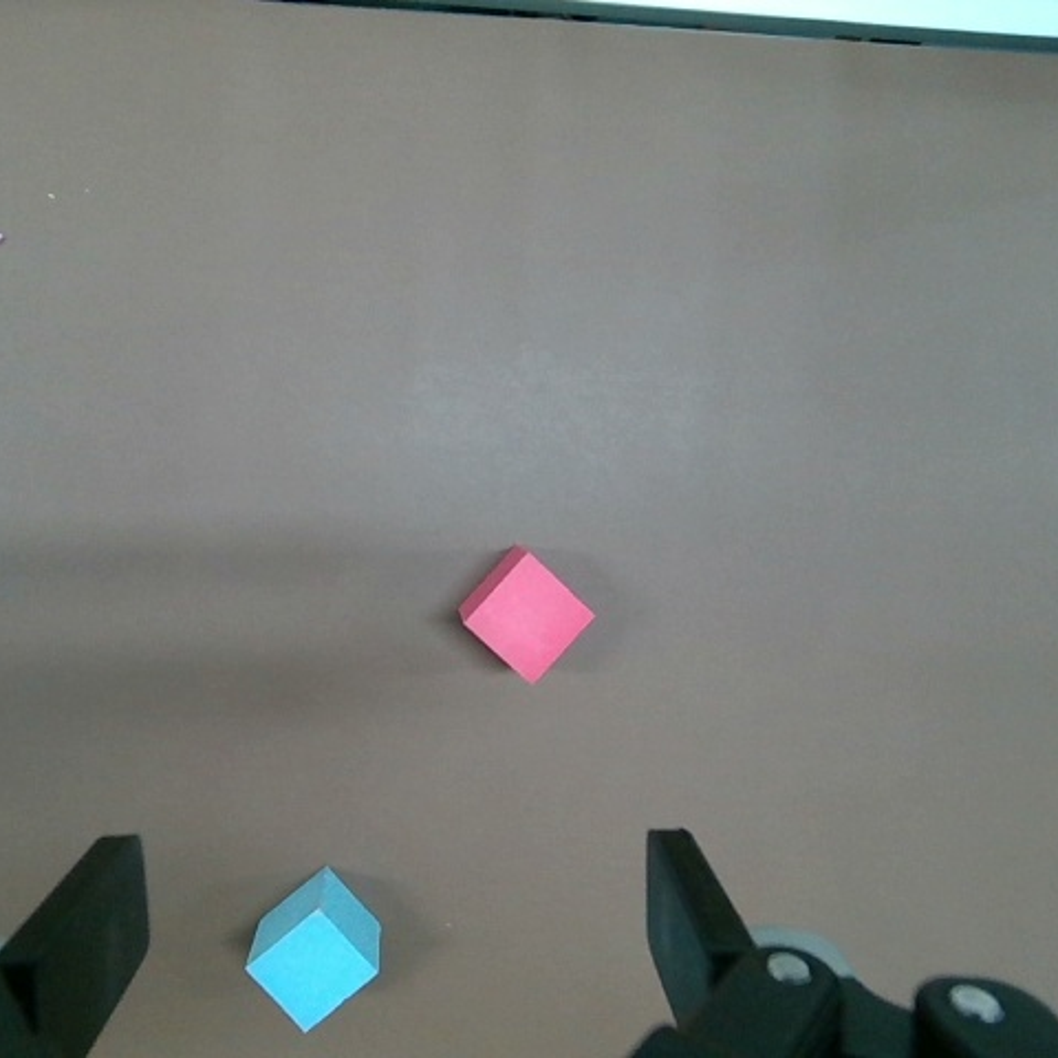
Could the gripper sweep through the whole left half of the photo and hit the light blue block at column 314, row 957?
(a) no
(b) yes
(b)
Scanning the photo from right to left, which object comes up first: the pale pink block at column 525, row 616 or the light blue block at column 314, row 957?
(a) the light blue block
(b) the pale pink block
(b)
